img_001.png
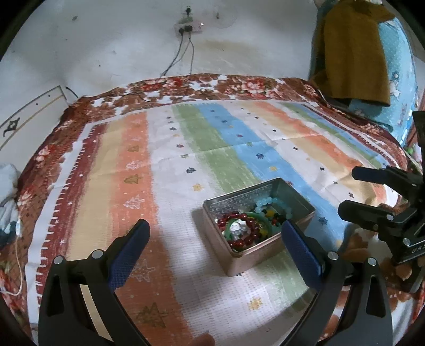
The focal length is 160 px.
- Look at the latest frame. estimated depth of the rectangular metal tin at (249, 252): 0.159 metres
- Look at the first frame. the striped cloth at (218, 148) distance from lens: 0.443 metres
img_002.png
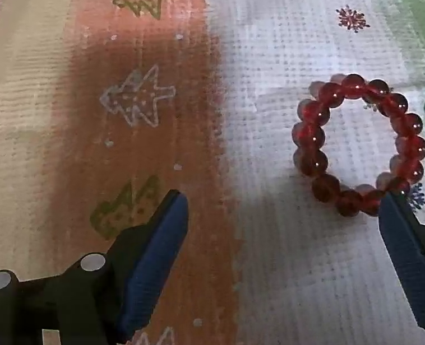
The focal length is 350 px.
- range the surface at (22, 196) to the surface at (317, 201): 0.150 metres
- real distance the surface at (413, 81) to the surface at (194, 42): 0.131 metres
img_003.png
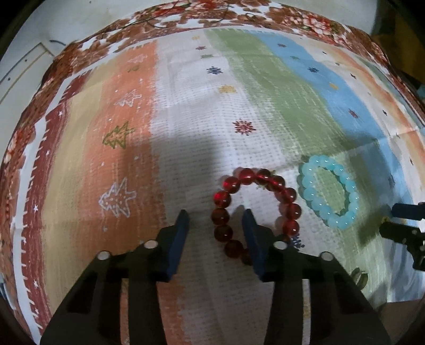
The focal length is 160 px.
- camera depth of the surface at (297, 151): 0.141 metres
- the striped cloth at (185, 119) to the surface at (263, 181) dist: 0.098 metres
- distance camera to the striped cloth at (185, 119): 0.158 metres
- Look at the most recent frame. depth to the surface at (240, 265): 0.102 metres
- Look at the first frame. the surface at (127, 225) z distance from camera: 0.242 metres
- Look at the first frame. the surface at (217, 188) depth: 0.329 metres
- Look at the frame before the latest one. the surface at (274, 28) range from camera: 0.185 metres
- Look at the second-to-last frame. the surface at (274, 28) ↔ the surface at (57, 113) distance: 0.134 metres
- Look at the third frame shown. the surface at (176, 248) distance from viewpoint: 0.082 metres
